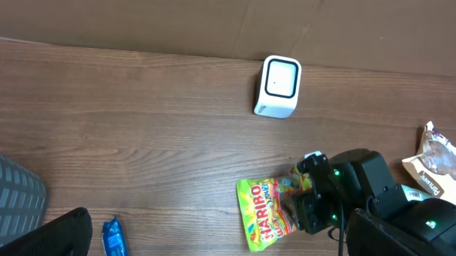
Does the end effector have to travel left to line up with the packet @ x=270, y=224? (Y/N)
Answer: N.
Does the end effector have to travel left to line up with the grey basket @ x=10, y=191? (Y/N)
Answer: Y.
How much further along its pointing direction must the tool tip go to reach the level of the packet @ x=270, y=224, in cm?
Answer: 30.1 cm.
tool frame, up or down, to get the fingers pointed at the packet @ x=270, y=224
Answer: Down.
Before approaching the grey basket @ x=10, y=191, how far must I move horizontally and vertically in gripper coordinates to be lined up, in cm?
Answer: Left 28.4 cm; down 14.3 cm.
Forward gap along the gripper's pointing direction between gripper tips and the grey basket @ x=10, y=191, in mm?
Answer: 192 mm.
